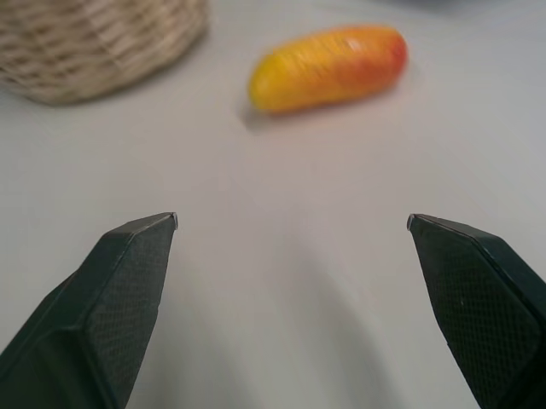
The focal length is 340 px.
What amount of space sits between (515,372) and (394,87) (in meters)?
0.23

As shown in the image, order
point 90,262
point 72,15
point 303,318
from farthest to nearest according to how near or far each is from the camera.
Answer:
point 72,15
point 303,318
point 90,262

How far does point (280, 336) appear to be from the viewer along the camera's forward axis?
0.462 feet

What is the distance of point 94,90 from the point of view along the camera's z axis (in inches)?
10.02

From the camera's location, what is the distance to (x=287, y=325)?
0.473 ft

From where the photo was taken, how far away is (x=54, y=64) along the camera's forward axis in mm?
236

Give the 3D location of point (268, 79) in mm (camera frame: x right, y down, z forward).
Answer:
(0, -78, 212)

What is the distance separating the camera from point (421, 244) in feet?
0.31

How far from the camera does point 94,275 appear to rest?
0.06 meters

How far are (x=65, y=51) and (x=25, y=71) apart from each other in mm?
41

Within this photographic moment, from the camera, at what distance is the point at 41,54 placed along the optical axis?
23.1cm

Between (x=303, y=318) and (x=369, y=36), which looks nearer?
(x=303, y=318)

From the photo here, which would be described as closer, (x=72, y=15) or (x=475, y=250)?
(x=475, y=250)

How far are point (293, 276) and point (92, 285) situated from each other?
0.364ft

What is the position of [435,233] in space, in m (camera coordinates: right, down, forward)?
(0.043, 0.008, 0.086)

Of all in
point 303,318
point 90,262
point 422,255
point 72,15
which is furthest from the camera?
point 72,15

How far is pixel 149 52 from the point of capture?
25.5cm

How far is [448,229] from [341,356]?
78mm

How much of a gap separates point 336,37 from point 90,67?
6.87 inches

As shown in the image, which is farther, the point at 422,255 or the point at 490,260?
the point at 422,255

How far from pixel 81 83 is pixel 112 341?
245 millimetres

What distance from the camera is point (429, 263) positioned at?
0.09 meters

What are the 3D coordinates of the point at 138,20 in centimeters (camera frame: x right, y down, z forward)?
(-9.2, -13.0, 23.8)
